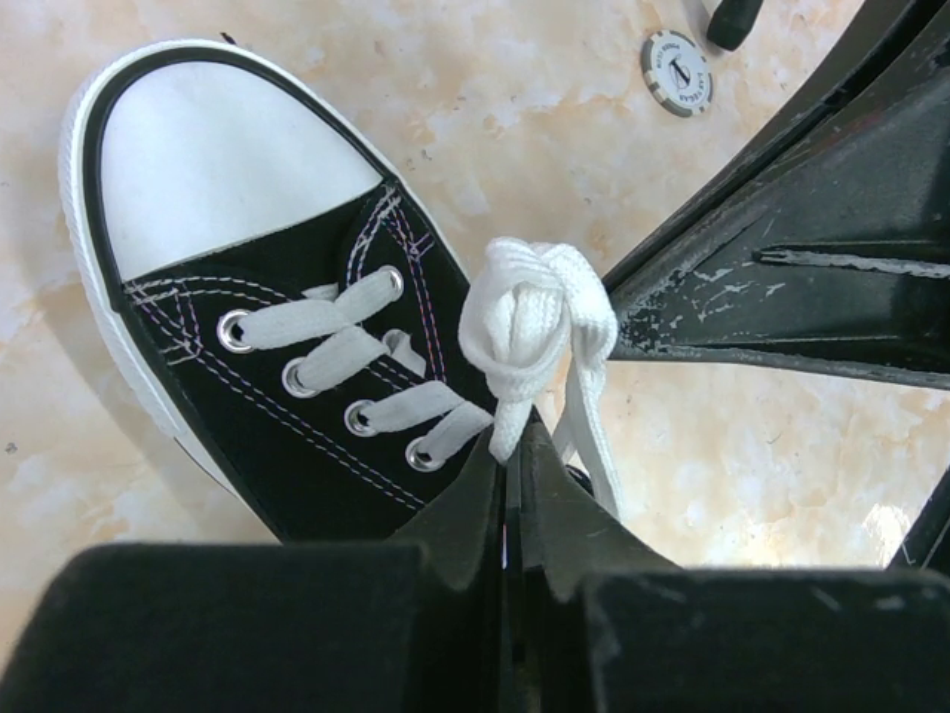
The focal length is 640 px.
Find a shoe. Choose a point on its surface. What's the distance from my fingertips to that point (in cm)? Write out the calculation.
Where the fingertips would meet: at (516, 440), depth ≈ 14.9 cm
Shoe: at (276, 285), depth ≈ 14.4 cm
Ahead = object depth − fingertip depth = 14.4 − 14.9 = -0.5 cm
Right of the fingertips ≈ -5.4 cm
Down from the fingertips ≈ -3.5 cm
Total distance = √(ahead² + right² + down²) = √((-0.5)² + (-5.4)² + (-3.5)²) = 6.5 cm
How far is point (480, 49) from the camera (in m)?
0.236
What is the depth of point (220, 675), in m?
0.030
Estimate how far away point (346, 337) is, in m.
0.146
